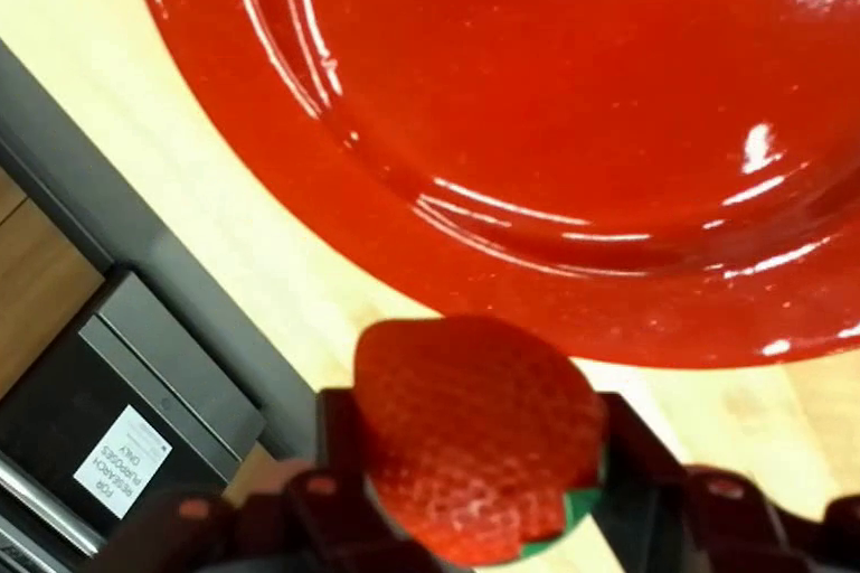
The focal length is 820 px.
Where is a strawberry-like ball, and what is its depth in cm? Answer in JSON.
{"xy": [474, 428], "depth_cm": 14.1}
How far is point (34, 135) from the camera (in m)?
2.377
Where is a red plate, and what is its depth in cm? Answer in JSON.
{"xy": [615, 118], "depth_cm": 24.2}
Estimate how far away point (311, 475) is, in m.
0.126
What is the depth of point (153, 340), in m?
2.696
